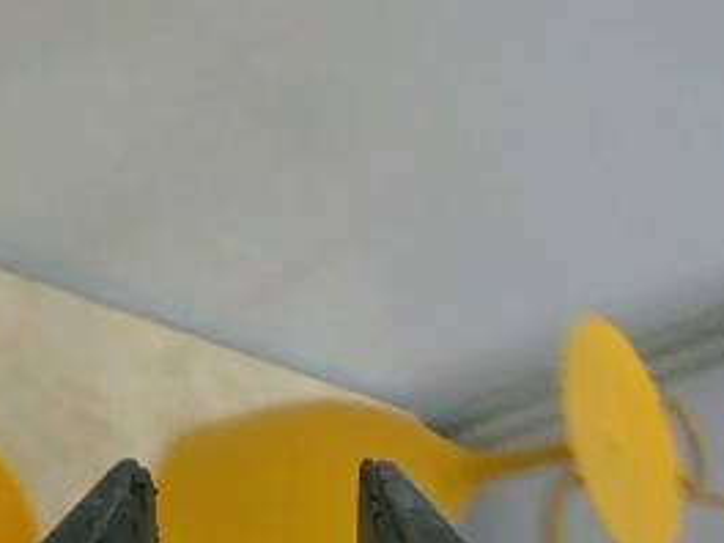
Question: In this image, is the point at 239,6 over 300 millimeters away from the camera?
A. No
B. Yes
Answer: B. Yes

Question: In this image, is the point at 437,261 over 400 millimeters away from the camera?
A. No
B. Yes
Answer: B. Yes

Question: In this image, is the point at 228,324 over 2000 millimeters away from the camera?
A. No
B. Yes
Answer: A. No

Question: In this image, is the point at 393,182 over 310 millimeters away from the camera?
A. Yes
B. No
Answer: A. Yes

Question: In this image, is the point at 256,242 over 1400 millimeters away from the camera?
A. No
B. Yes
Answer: A. No

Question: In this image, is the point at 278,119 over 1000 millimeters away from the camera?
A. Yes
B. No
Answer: B. No

